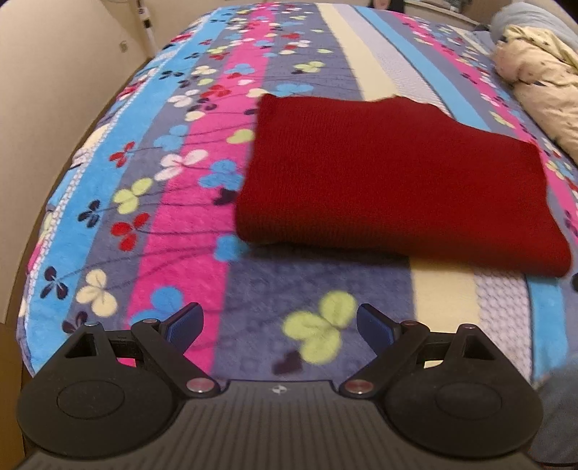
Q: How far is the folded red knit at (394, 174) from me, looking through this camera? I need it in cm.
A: 29.7 centimetres
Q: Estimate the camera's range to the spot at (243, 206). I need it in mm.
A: 270 millimetres
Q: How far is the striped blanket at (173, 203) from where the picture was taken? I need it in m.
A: 0.343 metres
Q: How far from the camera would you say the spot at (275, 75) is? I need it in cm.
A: 52.5 centimetres
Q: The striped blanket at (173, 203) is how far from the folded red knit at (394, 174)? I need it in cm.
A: 28.7 centimetres
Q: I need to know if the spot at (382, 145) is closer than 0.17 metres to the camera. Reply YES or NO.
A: NO
